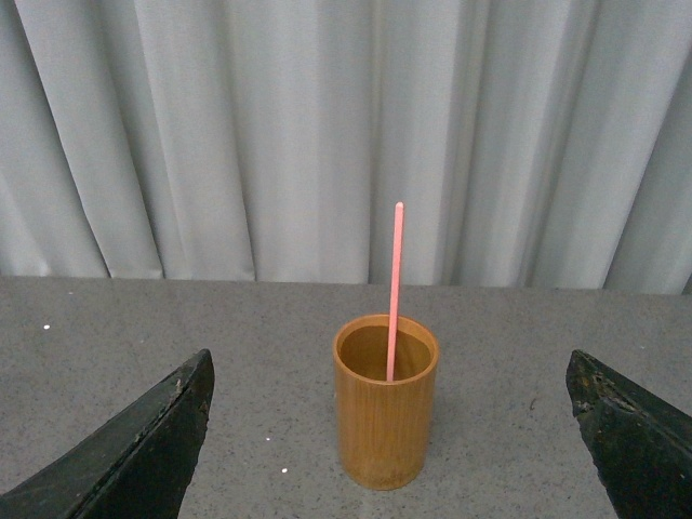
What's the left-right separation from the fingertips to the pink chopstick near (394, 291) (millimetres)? Right by 31 mm.
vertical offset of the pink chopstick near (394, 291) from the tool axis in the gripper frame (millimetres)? Down by 130 mm.
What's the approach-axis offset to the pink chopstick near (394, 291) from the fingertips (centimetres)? 22.6 cm.
